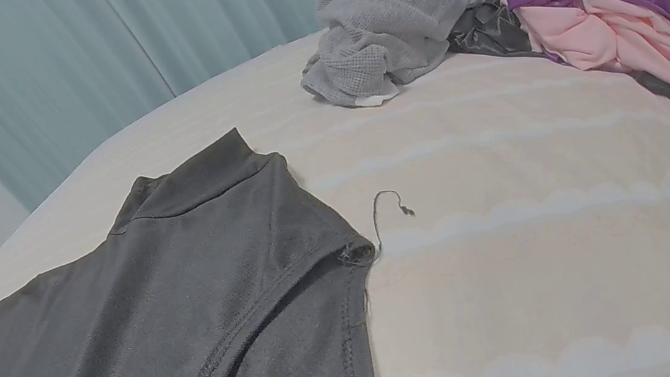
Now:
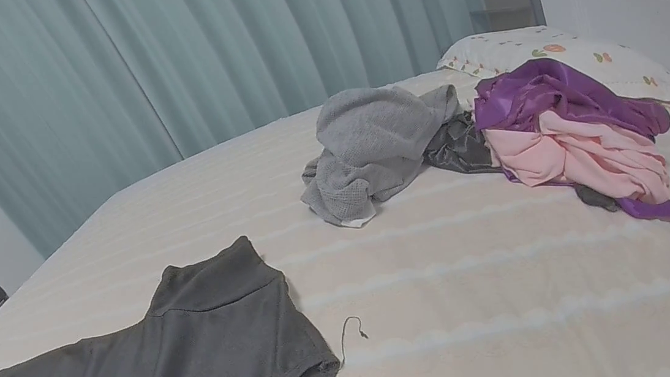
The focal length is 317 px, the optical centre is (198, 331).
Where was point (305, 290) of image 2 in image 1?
[312, 171]
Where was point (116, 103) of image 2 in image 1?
[101, 47]
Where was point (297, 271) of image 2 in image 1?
[300, 154]
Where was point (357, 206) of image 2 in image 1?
[374, 78]
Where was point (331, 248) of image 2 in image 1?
[344, 126]
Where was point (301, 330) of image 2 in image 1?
[308, 211]
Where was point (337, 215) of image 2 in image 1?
[349, 90]
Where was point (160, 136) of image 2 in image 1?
[152, 78]
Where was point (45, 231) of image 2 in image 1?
[36, 192]
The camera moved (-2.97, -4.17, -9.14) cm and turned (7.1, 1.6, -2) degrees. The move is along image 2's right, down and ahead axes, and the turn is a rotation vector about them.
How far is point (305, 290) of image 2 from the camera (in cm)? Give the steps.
Match in image 1: (312, 171)
Lens distortion: too large to triangulate
Estimated depth ~ 30.5 cm
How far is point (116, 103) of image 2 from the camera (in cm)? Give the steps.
Match in image 1: (101, 47)
Lens distortion: too large to triangulate
Estimated depth ~ 143.4 cm
